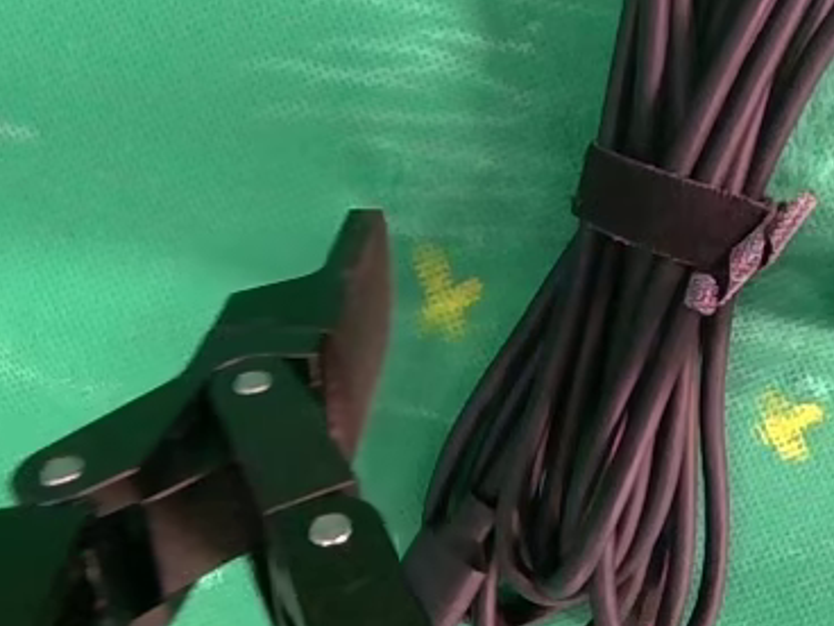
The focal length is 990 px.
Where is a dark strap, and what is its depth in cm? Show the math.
Pixel: (712, 230)
Edges: (576, 212), (773, 257)
Span in the image = √((773 - 576)² + (257 - 212)²) = 202 px
Actual span ≈ 3.0 cm
Depth = focal length · actual span / span in the image = 990 · 3.0 / 202 = 14.7 cm
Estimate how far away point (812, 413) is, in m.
0.17
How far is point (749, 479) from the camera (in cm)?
17.2
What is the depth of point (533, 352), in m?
0.16
